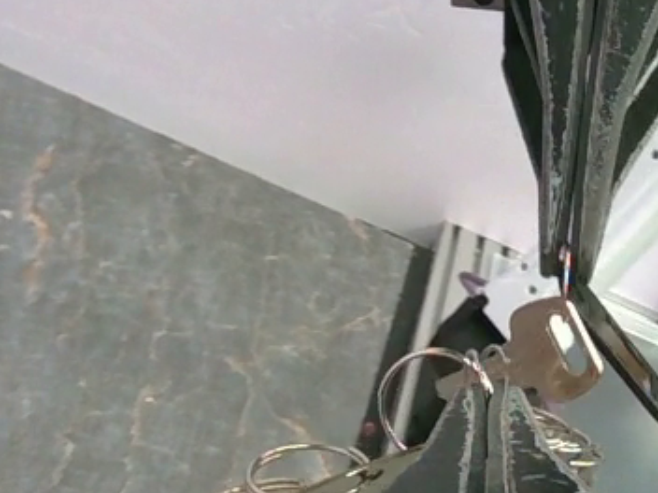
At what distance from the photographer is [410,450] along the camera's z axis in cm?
62.6

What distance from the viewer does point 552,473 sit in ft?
0.315

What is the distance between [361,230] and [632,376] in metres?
0.668

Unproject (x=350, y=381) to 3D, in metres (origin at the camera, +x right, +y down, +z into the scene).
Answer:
(0.020, 0.113, 0.678)

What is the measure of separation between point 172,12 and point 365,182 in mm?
245

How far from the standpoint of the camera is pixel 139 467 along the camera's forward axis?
56.5cm

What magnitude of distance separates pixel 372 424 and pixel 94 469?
0.208m

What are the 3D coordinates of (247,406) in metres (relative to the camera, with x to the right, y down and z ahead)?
(-0.059, 0.122, 0.630)

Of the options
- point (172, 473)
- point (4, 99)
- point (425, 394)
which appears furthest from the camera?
point (4, 99)

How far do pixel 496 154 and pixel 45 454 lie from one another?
1.632ft

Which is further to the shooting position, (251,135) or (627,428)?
(251,135)

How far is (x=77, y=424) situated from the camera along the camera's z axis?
577 mm

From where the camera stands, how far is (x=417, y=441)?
24.94 inches

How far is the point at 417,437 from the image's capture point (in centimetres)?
63.6

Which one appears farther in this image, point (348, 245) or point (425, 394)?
point (348, 245)

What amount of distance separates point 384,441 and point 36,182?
1.200 ft

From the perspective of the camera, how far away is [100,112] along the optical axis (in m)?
0.845

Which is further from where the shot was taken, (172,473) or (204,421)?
(204,421)

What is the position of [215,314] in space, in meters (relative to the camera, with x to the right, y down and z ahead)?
(-0.088, 0.057, 0.692)

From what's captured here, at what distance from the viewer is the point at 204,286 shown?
0.711 m

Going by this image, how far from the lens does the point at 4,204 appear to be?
2.339ft

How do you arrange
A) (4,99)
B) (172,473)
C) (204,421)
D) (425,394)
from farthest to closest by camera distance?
1. (4,99)
2. (425,394)
3. (204,421)
4. (172,473)

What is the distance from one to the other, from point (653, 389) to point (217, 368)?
0.501 meters
